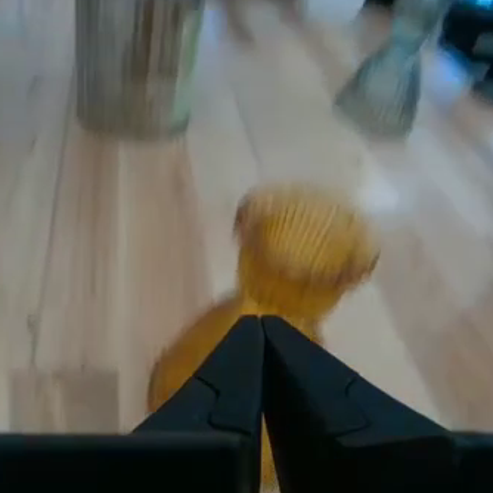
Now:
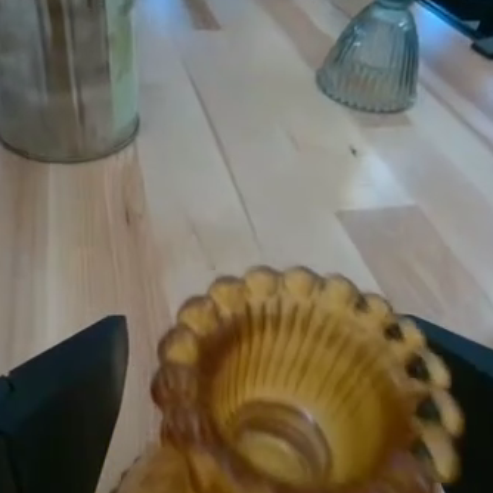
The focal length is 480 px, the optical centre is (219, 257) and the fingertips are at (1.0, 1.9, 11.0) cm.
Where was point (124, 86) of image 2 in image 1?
[184, 89]
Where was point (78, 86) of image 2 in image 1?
[153, 83]
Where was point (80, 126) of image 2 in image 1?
[148, 111]
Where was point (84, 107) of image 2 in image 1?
[153, 98]
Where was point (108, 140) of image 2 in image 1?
[166, 127]
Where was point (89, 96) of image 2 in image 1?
[158, 92]
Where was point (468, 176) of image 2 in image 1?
[448, 193]
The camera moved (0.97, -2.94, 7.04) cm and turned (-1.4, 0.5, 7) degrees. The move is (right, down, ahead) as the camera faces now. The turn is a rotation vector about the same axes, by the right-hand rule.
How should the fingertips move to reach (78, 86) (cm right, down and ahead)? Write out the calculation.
Match in image 1: (153, 83)
Lens distortion: small
Corrected for the turn = (153, 83) rotated by (1.4, -0.5, -7) degrees = (126, 79)
Parallax in x = 126 - 78 = 48 px
Pixels from centre = 126 - 219 = -93 px
Depth = (focal length * move right - pixels from centre * move ahead) / parallax = (480 * 0.97 - (-93) * 7.04) / 48 = (465.6 - (-654.72)) / 48 = 1120.32 / 48 = 23.3 cm
Right of the camera = (x - centre x) * depth / focal length = (78 - 219) * 23.3 / 480 = -6.8 cm
Down from the camera = (y - centre y) * depth / focal length = (86 - 257) * 23.3 / 480 = -8.3 cm
From the fingertips = (right, down, depth) - fingertips = (-6.8, -8.3, 23.3) - (1.0, 1.9, 11.0) = (-7.8, -10.2, 12.3) cm
Between the fingers? no
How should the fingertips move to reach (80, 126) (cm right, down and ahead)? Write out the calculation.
Match in image 1: (148, 111)
Lens distortion: small
Corrected for the turn = (148, 111) rotated by (1.4, -0.5, -7) degrees = (125, 108)
Parallax in x = 125 - 80 = 45 px
Pixels from centre = 125 - 219 = -94 px
Depth = (focal length * move right - pixels from centre * move ahead) / parallax = (480 * 0.97 - (-94) * 7.04) / 45 = (465.6 - (-661.76)) / 45 = 1127.36 / 45 = 25.1 cm
Right of the camera = (x - centre x) * depth / focal length = (80 - 219) * 25.1 / 480 = -7.3 cm
Down from the camera = (y - centre y) * depth / focal length = (126 - 257) * 25.1 / 480 = -6.9 cm
From the fingertips = (right, down, depth) - fingertips = (-7.3, -6.9, 25.1) - (1.0, 1.9, 11.0) = (-8.3, -8.8, 14.1) cm
Between the fingers? no
